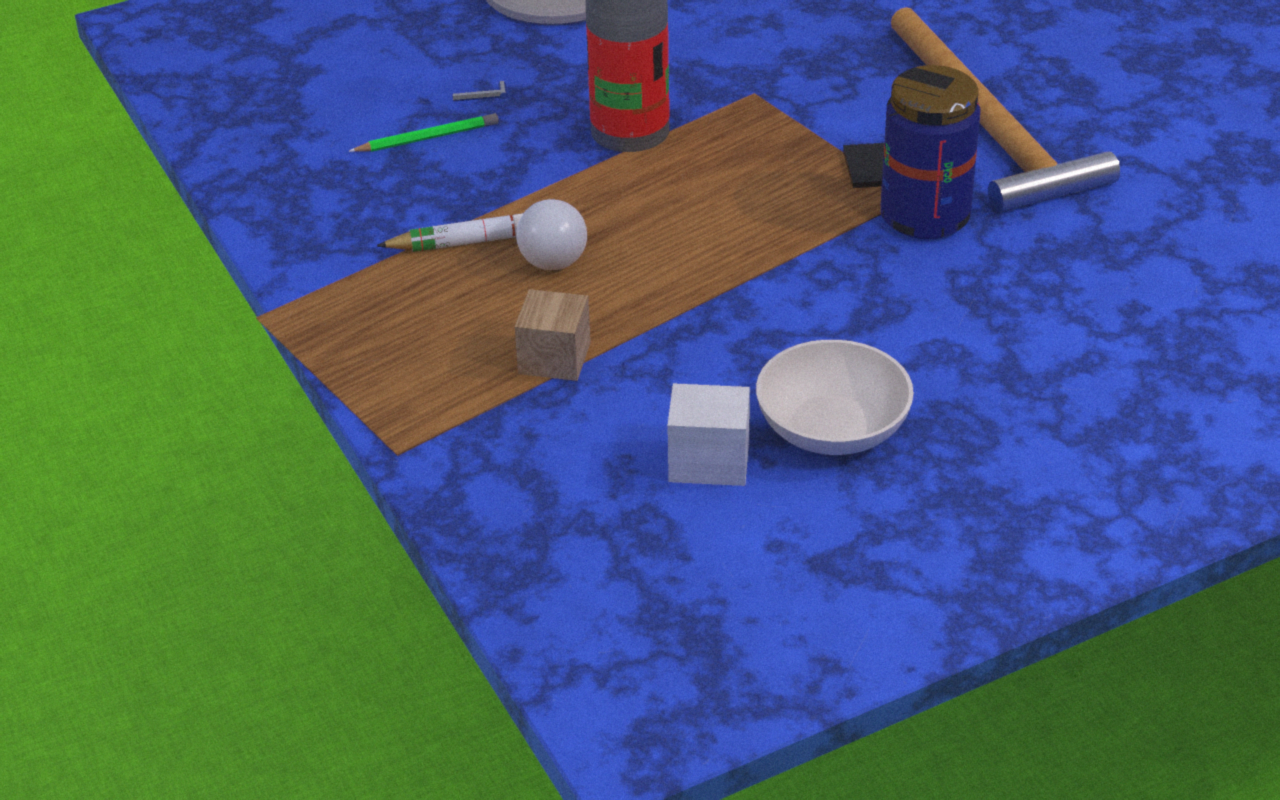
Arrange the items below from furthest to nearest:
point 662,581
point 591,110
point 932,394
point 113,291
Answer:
point 113,291, point 591,110, point 932,394, point 662,581

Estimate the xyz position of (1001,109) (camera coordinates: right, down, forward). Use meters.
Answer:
(0.312, -0.251, 1.904)

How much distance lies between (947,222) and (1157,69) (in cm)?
33.6

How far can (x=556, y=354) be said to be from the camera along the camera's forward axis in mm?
1665

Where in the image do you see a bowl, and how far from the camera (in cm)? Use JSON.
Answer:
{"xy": [834, 396], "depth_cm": 165.5}

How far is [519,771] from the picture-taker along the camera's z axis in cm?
221.1

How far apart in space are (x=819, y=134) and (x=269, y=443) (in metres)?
0.936

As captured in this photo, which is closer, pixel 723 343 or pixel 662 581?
pixel 662 581

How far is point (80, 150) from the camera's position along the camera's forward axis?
3.065 metres

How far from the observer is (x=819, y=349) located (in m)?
1.655

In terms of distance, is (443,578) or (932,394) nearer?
(443,578)

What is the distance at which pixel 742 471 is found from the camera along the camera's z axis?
157.9cm

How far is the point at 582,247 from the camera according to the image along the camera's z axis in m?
1.764

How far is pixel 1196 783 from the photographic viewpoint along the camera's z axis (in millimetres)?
2182

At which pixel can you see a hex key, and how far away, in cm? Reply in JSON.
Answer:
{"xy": [482, 94], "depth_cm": 197.6}

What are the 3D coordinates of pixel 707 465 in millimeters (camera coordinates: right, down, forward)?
(48, 47, 1579)

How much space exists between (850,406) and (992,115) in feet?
1.268

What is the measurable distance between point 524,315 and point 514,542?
20.1 centimetres

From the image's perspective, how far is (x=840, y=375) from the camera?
1.658 metres
